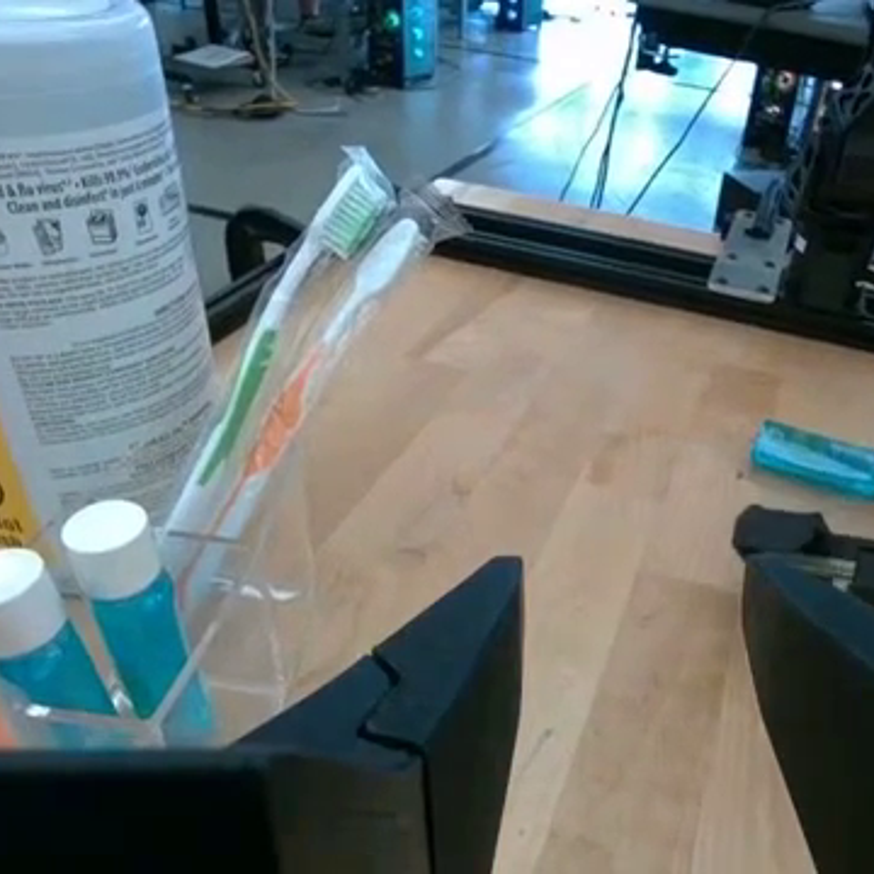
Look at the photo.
Query: From the wrist camera, does the small toothpaste tube at (105, 532) show up left or right of the gripper?
Result: left
